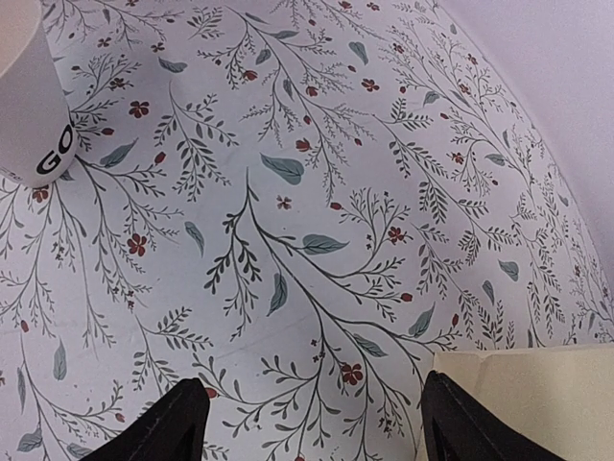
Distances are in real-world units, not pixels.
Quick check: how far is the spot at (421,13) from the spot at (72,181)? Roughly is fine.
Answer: The distance of the spot at (421,13) from the spot at (72,181) is about 17 inches.
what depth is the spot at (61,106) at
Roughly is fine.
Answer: The spot at (61,106) lies at roughly 6 inches from the camera.
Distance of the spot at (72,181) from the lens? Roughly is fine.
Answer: In camera coordinates, the spot at (72,181) has a depth of 7 inches.
